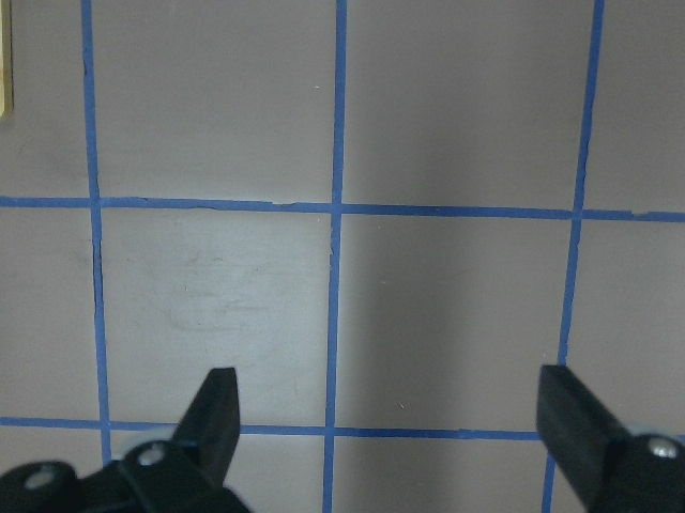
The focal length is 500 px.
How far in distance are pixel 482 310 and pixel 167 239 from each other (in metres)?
0.324

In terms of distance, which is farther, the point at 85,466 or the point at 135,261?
the point at 85,466

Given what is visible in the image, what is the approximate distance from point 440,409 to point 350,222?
219 millimetres

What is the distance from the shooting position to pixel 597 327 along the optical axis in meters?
0.513

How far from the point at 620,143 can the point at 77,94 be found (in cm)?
52.4

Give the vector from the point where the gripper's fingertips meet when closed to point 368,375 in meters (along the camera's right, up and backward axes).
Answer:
(0.007, -0.087, -0.361)

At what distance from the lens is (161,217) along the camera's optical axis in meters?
0.495

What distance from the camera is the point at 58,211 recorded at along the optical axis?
1.620 ft

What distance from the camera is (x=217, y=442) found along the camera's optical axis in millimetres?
123

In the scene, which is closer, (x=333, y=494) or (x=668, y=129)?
(x=668, y=129)

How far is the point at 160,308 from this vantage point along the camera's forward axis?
1.671 feet

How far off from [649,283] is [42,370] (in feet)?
2.069

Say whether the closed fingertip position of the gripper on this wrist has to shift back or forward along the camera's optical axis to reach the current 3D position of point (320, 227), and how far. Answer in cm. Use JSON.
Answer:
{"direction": "forward", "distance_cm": 33.7}

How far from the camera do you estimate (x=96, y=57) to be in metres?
0.471

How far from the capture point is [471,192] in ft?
1.612

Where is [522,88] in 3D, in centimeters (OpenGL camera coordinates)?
(16.3, 15.9, -47.6)

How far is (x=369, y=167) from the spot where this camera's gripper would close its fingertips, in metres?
0.351

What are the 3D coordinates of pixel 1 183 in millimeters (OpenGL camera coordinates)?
(-343, 70, -489)

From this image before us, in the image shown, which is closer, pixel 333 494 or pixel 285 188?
pixel 285 188

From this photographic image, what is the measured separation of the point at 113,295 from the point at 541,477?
0.489 m

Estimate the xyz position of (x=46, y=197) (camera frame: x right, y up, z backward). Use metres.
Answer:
(-0.300, 0.057, -0.492)

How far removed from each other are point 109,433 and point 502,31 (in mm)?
568

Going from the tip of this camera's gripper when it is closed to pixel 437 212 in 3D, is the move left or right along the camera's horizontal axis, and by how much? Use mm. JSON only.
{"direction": "right", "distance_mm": 73}

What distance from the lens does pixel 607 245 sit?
19.68 inches

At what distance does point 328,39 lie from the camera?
46.9 centimetres
